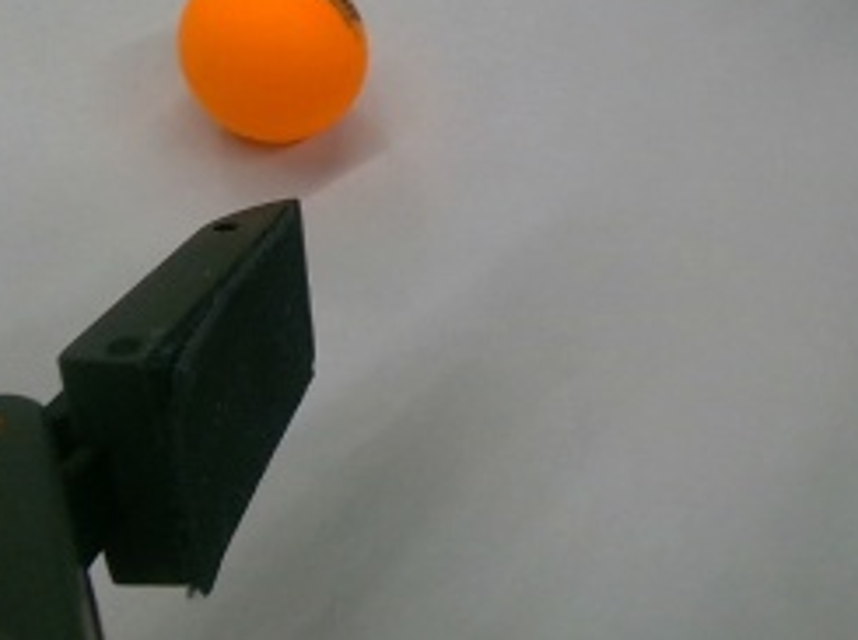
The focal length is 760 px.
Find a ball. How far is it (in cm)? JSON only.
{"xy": [271, 47], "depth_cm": 15.4}
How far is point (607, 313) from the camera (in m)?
0.18
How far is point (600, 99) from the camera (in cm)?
21.6
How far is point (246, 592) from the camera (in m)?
0.13
